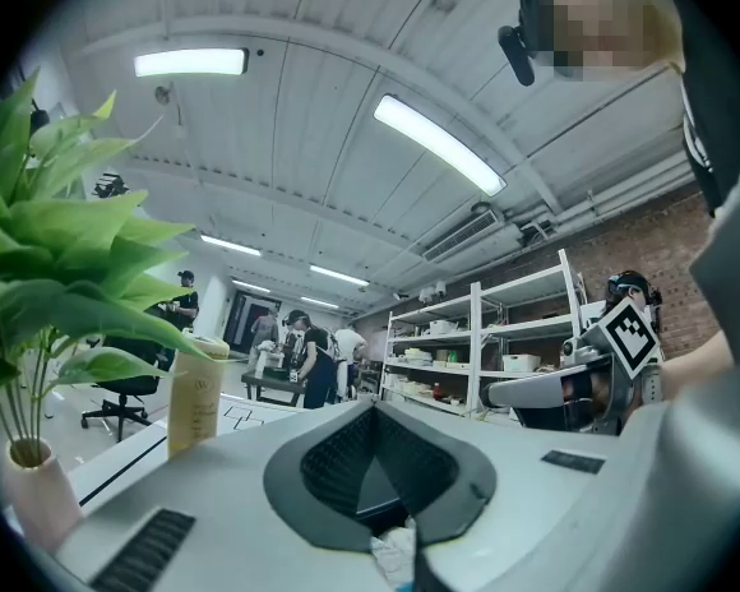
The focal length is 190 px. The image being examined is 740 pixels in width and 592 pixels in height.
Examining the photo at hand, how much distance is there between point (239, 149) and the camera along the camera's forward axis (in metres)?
1.769

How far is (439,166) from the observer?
1763 millimetres

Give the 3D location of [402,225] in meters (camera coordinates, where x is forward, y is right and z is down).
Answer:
(2.804, 0.488, -1.079)

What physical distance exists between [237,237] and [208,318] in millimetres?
2439

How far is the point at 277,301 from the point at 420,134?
5.498 meters

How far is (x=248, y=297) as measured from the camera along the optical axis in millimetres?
5488

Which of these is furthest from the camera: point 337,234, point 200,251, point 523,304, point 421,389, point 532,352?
point 200,251

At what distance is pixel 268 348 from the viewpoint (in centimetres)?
209.4

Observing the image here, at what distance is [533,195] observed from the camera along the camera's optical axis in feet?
5.617

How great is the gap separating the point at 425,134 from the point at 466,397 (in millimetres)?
3041

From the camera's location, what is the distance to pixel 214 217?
3.078 metres

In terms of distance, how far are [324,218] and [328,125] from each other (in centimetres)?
123.8

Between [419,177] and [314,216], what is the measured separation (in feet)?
4.910

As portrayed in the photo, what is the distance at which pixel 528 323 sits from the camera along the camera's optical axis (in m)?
1.444

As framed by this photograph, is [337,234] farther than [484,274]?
Yes

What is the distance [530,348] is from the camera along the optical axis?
1.837m

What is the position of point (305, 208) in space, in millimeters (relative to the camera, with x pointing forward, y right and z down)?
(2505, -903, -1221)

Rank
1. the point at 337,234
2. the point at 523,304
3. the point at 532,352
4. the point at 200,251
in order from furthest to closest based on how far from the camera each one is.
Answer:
the point at 200,251 > the point at 337,234 > the point at 523,304 > the point at 532,352

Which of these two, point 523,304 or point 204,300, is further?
point 204,300

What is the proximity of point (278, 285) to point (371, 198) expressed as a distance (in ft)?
13.163

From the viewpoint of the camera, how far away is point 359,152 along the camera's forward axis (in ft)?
5.842

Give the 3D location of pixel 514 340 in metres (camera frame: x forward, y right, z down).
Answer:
(2.051, 1.831, 0.557)

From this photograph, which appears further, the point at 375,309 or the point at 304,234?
the point at 375,309
